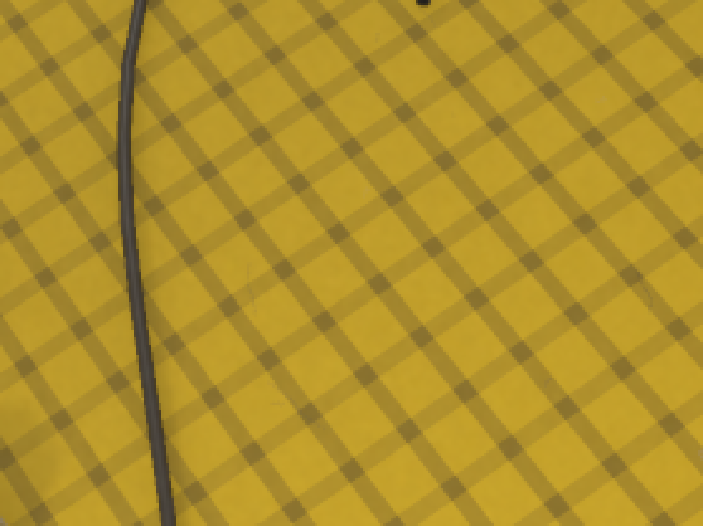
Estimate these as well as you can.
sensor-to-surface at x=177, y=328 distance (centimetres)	31.1
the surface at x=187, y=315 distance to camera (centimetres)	31.2
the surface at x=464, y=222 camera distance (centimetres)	32.3
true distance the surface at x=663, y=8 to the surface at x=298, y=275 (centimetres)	11.1
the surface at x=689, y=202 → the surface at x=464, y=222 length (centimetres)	5.0
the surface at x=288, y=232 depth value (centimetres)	32.0
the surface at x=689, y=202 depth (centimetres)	32.8
